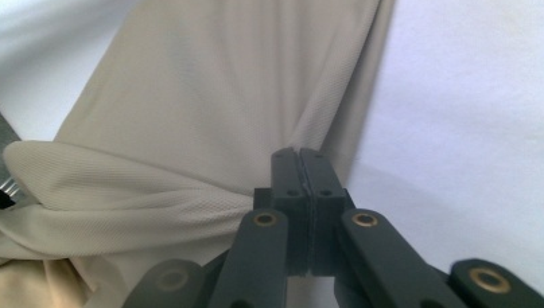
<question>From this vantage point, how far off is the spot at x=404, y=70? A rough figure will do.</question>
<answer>156 millimeters</answer>
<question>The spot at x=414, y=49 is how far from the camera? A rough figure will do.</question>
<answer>162 millimeters</answer>
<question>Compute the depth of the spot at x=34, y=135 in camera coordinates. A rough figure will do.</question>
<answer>194 millimeters</answer>
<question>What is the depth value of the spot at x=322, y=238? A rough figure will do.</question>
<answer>78 millimeters</answer>
